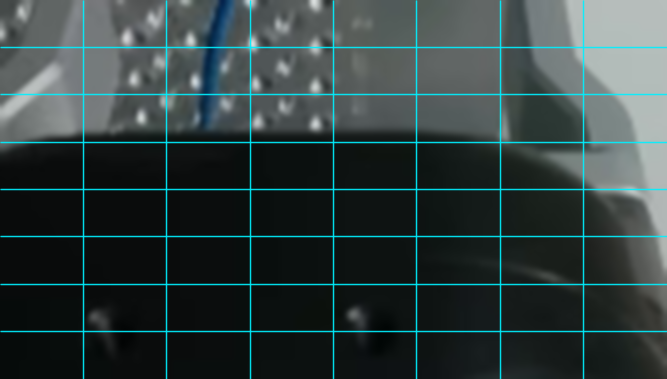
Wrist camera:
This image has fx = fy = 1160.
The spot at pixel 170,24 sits 37 centimeters from the camera.
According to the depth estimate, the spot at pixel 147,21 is 37 centimeters from the camera.
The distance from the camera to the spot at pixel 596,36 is 39 centimeters.
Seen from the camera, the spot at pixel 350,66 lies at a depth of 38 centimeters.
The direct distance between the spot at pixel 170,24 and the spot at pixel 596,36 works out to 14 centimeters.
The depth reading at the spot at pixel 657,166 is 46 centimeters.
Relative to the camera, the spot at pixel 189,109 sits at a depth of 40 centimeters.
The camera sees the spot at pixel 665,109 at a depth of 42 centimeters.
